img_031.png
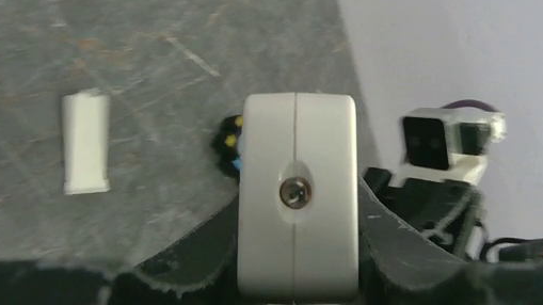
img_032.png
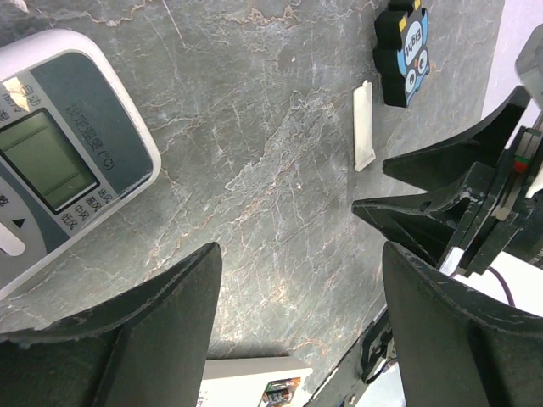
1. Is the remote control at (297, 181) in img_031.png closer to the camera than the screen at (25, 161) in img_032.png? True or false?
True
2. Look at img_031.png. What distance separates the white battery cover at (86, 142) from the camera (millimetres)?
295 mm
